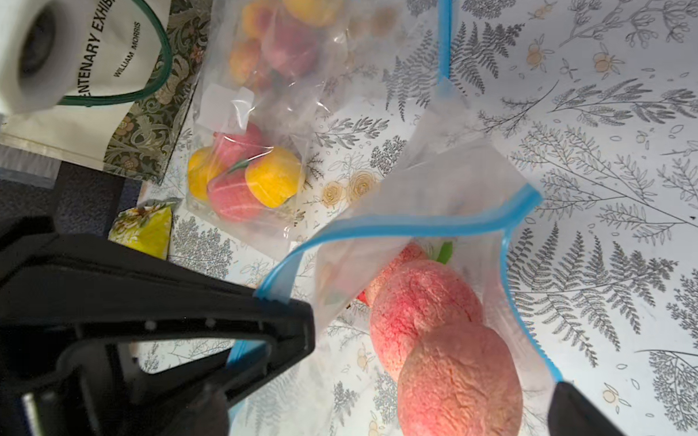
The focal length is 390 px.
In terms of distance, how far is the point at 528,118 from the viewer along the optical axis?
33.0 cm

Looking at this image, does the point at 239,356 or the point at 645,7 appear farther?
the point at 645,7

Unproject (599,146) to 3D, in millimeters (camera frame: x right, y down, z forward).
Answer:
(204, -54, 293)

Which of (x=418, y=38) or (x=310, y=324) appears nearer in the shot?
(x=310, y=324)

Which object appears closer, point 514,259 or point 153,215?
point 514,259

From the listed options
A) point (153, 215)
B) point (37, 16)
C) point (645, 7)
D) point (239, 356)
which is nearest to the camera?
point (37, 16)

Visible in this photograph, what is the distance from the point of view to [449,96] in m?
0.376

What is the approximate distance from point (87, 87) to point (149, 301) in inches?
21.58

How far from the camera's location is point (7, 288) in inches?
3.94

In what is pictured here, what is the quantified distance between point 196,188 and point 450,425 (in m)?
0.431

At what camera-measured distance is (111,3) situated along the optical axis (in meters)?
0.519

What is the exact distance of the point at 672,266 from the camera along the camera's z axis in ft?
0.838

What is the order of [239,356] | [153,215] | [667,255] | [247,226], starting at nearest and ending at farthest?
[239,356] → [667,255] → [247,226] → [153,215]

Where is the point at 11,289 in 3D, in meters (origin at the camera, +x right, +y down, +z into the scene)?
(-0.079, 0.015, 0.100)

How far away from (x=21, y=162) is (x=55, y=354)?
2.206ft

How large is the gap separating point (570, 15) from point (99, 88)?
581mm

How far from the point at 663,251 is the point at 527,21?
0.221 m

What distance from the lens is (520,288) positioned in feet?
1.028

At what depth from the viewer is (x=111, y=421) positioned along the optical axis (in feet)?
0.393

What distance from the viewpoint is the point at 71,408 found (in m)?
0.113

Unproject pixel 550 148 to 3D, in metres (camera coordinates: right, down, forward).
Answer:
(0.175, -0.056, 0.315)

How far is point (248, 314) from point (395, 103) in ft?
1.107

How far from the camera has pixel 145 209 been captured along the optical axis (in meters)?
0.642
